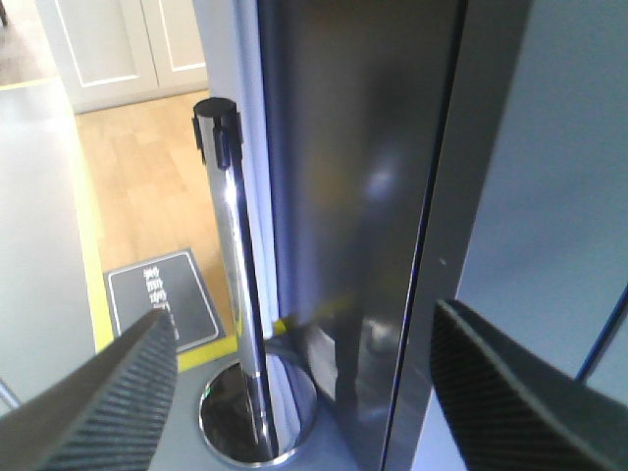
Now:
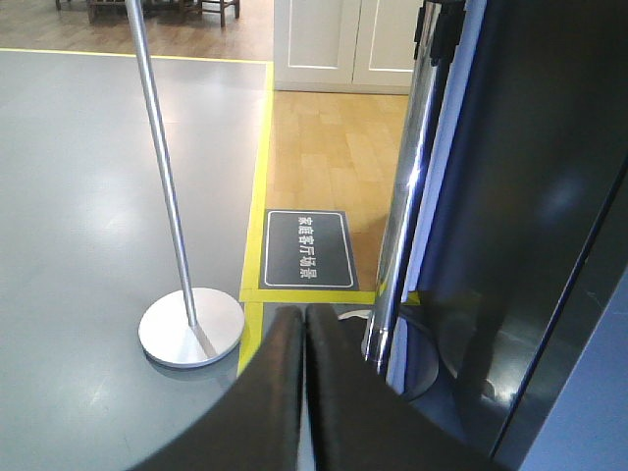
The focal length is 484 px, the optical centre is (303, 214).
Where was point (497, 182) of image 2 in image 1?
[318, 243]
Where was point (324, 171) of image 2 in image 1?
[156, 204]
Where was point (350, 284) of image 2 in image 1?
[216, 332]
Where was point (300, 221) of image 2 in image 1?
[146, 275]
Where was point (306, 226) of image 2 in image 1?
[154, 279]
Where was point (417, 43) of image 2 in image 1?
[201, 149]
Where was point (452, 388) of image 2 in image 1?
[333, 414]
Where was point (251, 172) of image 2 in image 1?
[75, 230]
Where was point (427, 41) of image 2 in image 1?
[210, 150]
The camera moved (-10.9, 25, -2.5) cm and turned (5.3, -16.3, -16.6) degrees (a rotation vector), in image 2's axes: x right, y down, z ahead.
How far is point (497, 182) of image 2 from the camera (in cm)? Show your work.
Match in image 1: (318, 243)
Lens distortion: small
With the camera's turn undone = (318, 243) rotated by (-5.3, 16.3, 16.6) degrees = (443, 314)
Shift in y = 314 - 182 = 132 px
Pixels from centre = 314 - 214 = 100 px
Depth = (focal length * move down - pixels from centre * move ahead) / shift = (484 * 25 - 100 * (-2.5)) / 132 = (12100 - (-250)) / 132 = 12350 / 132 = 93.6 cm
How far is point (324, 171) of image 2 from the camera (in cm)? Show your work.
Match in image 1: (156, 204)
Lens distortion: small
With the camera's turn undone = (156, 204) rotated by (-5.3, 16.3, 16.6) degrees = (298, 228)
Shift in y = 228 - 171 = 57 px
Pixels from centre = 228 - 214 = 14 px
Depth = (focal length * move down - pixels from centre * move ahead) / shift = (484 * 25 - 14 * (-2.5)) / 57 = (12100 - (-35)) / 57 = 12135 / 57 = 212.9 cm
